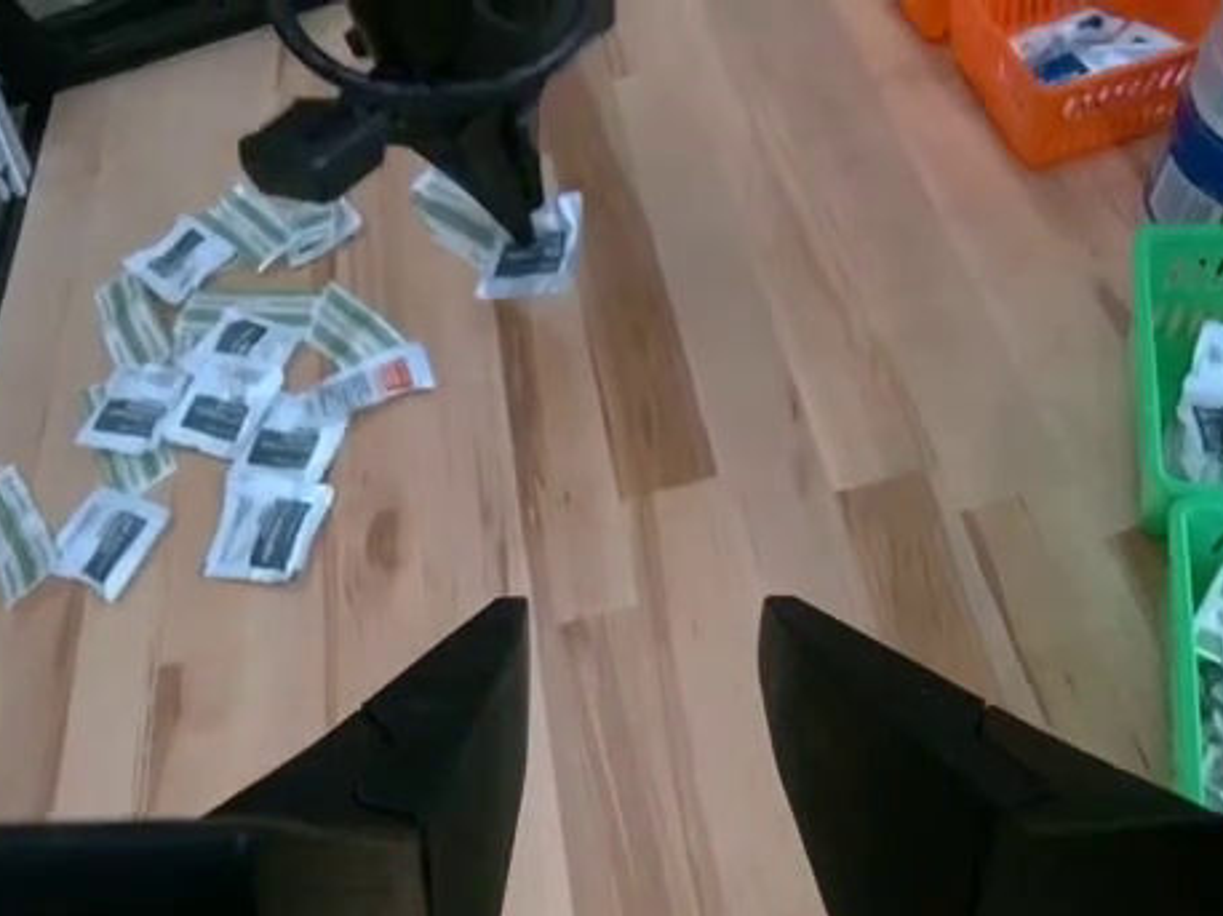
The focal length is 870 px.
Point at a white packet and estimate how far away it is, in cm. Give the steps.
Location: (116, 524)
Opposite edges: (80, 581), (132, 497)
Apparent size = sqrt((132 - 80)^2 + (581 - 497)^2) = 99 px
True size: about 4.7 cm
Distance from the camera = focal length * true size / apparent size = 870 * 4.7 / 99 = 41.3 cm
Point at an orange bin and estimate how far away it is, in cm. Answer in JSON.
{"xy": [1072, 118], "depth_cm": 38.7}
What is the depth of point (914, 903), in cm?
6.9
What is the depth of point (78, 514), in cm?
44.0
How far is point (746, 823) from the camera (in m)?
0.306
